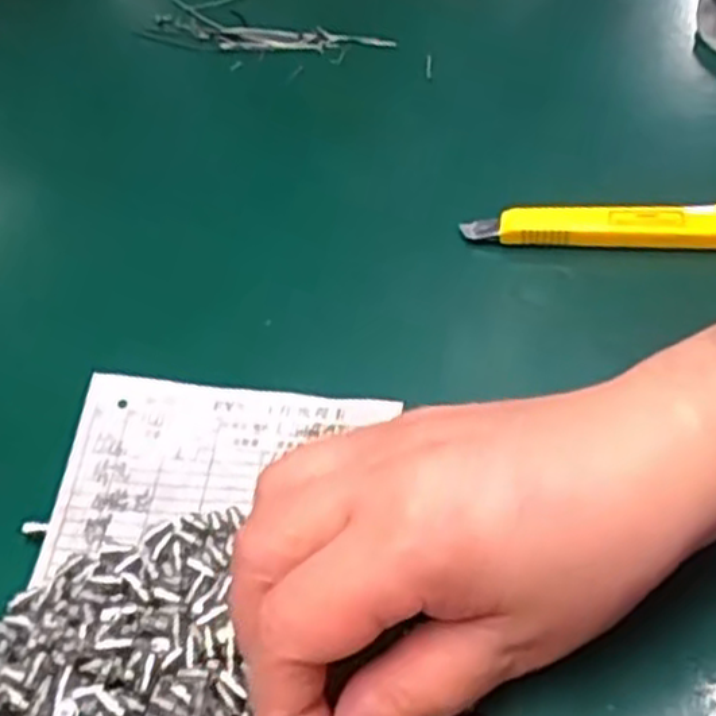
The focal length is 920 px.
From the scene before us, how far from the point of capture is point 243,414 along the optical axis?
338mm

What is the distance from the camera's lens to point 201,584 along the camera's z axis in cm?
29.8

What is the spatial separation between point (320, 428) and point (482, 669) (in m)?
0.117

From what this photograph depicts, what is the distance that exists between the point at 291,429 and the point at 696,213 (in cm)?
18.5

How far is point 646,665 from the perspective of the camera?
0.264 metres

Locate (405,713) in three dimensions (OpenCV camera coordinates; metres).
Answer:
(0.013, 0.086, 0.243)

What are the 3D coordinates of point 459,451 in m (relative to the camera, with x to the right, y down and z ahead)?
(0.026, 0.023, 0.238)

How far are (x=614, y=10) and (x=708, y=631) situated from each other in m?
0.386

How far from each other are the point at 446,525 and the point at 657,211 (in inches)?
7.90

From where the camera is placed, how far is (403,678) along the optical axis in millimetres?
244

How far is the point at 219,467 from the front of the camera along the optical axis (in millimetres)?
329

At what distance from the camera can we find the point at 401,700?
9.59 inches

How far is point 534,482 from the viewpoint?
0.229 m

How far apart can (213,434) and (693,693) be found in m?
0.173

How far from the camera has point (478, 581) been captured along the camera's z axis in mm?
225

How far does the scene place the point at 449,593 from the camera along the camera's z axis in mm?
226

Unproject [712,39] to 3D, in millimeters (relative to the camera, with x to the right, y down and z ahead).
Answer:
(194, -173, 468)
